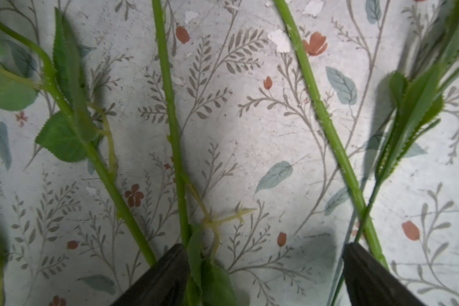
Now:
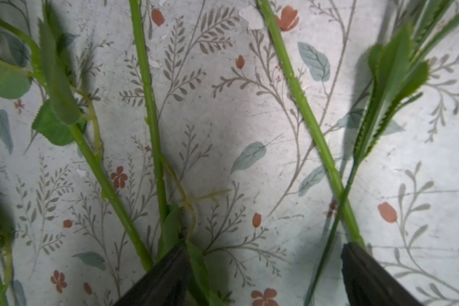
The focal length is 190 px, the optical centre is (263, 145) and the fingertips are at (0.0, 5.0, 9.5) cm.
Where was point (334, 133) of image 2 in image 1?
[360, 154]
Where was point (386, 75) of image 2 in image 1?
[413, 104]
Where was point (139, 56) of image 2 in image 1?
[163, 72]
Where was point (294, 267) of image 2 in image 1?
[319, 286]
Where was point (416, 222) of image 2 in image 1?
[438, 240]
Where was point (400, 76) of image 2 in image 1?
[426, 105]
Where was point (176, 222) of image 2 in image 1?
[199, 242]
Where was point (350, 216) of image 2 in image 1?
[372, 233]
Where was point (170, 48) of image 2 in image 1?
[195, 66]
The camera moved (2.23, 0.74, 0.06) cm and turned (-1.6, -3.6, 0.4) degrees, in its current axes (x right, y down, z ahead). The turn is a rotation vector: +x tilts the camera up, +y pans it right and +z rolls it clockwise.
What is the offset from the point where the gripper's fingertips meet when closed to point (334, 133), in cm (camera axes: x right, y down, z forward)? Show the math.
Same point in image 1: (360, 154)
Lens distortion: small
Without the rotation = (360, 154) rotated by (1.6, 3.6, -0.4) degrees = (376, 148)
Disparity in x = 376 - 334 = 42 px
Pixels from centre = 376 - 263 = 113 px
Depth = (focal length * move right - pixels from centre * move ahead) / disparity = (190 * 2.23 - 113 * 0.06) / 42 = (423.7 - 6.78) / 42 = 416.92 / 42 = 9.9 cm
Right of the camera = (x - centre x) * depth / focal length = (334 - 263) * 9.9 / 190 = 3.7 cm
Down from the camera = (y - centre y) * depth / focal length = (133 - 145) * 9.9 / 190 = -0.6 cm
From the fingertips = (right, down, depth) - fingertips = (3.7, -0.6, 9.9) - (0.0, 5.0, 9.5) = (3.7, -5.6, 0.4) cm
Is that point where the fingertips would close? no
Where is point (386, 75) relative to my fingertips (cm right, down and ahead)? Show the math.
Same point in image 1: (413, 104)
Lens distortion: small
Without the rotation = (413, 104) rotated by (1.6, 3.6, -0.4) degrees = (434, 95)
Disparity in x = 434 - 386 = 48 px
Pixels from centre = 434 - 263 = 171 px
Depth = (focal length * move right - pixels from centre * move ahead) / disparity = (190 * 2.23 - 171 * 0.06) / 48 = (423.7 - 10.26) / 48 = 413.44 / 48 = 8.6 cm
Right of the camera: about 5.6 cm
Down from the camera: about -3.0 cm
From the fingertips = (right, down, depth) - fingertips = (5.6, -3.0, 8.6) - (0.0, 5.0, 9.5) = (5.6, -8.0, -0.9) cm
Is that point where the fingertips would close? no
